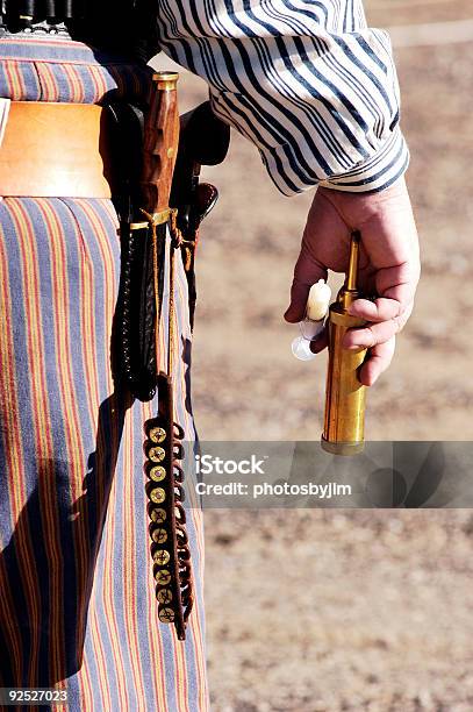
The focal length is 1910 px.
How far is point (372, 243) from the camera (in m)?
1.269
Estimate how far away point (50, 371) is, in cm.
116.2
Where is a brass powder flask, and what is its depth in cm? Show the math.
Location: (344, 371)
Opposite edges: (342, 453), (353, 232)
Span in the image = sqrt((353 - 342)^2 + (453 - 232)^2) = 221 px
True span: about 15.3 cm
Depth = focal length * true span / span in the image = 1910 * 15.3 / 221 = 132.2 cm
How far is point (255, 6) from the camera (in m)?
1.171
